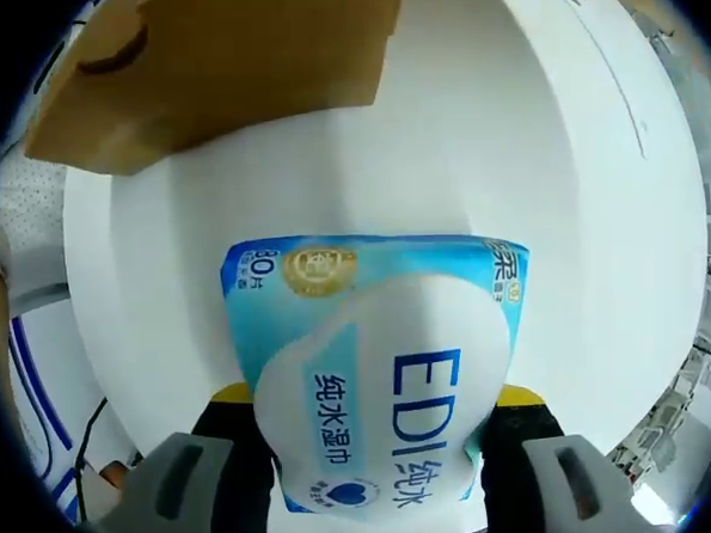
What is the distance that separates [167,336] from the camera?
0.368 ft

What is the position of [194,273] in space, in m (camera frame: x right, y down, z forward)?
(-0.082, 0.003, 0.109)

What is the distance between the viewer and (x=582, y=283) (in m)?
0.114

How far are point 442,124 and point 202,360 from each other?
0.574 ft

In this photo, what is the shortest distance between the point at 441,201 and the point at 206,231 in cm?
11.2

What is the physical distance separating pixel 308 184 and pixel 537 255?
122 millimetres

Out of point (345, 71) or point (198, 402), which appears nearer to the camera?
point (345, 71)

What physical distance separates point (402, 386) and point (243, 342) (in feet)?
0.146

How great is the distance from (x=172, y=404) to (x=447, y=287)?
7.15 inches

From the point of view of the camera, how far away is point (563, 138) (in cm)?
10.2

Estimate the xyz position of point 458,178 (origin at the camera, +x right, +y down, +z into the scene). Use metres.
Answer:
(0.047, -0.041, 0.106)

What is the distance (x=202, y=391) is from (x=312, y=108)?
164mm

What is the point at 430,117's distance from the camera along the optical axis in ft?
0.334

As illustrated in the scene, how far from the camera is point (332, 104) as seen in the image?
0.096 m

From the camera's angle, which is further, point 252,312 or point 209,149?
point 209,149

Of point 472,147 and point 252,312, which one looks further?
point 472,147

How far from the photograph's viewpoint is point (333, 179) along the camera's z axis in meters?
0.105

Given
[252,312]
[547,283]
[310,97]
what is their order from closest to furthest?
[252,312] → [310,97] → [547,283]

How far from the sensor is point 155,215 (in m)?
0.105

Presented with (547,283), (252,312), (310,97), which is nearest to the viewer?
(252,312)

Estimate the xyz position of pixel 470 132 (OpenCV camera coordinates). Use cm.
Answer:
(5.6, -6.7, 10.3)

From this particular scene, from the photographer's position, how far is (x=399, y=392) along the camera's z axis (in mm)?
56

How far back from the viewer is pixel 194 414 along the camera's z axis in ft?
0.388
